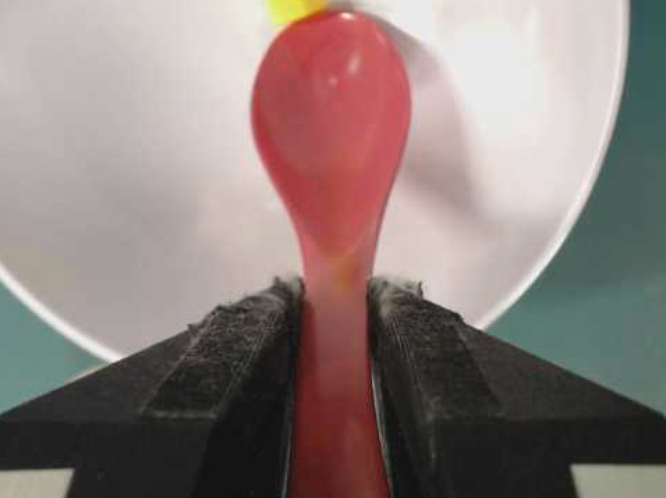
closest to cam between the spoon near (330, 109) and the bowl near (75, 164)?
spoon
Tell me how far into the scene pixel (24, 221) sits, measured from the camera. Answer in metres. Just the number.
0.205
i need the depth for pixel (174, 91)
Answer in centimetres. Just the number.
22.5
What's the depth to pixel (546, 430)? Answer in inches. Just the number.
3.1
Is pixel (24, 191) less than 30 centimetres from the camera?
Yes
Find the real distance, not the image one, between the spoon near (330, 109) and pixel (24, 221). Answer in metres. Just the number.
0.075
